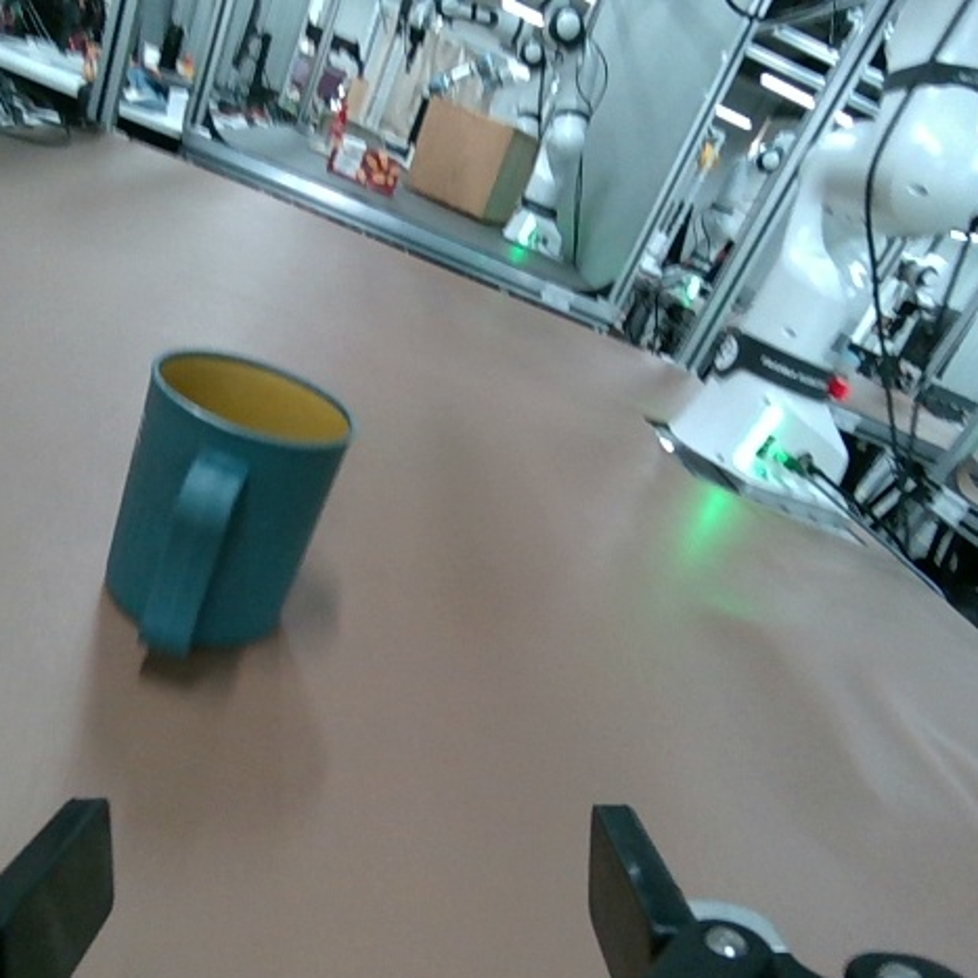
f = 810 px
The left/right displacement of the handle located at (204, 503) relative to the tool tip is 0.058 metres to the left.
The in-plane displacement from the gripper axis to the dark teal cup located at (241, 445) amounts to 0.046 metres to the left and 0.075 metres up.
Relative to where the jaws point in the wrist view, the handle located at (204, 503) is 0.055 metres up.
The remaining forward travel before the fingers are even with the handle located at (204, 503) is 0.116 metres.
